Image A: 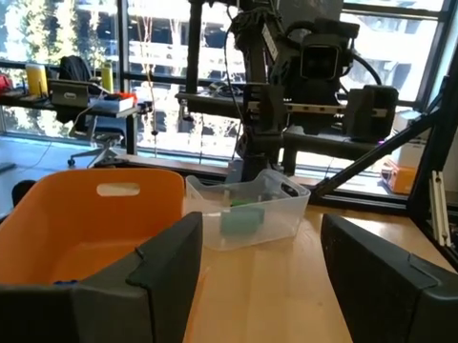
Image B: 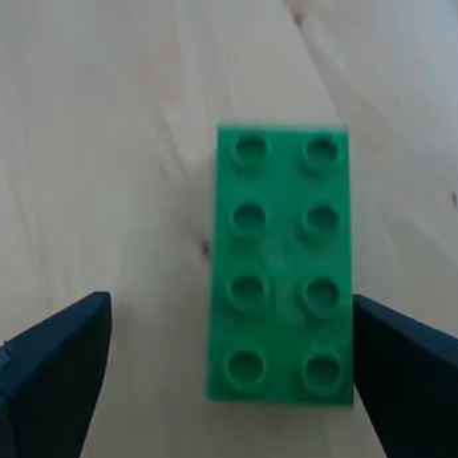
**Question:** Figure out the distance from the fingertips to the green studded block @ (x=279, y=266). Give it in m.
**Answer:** 0.021 m

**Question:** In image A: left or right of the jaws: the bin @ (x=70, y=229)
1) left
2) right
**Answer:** 1)

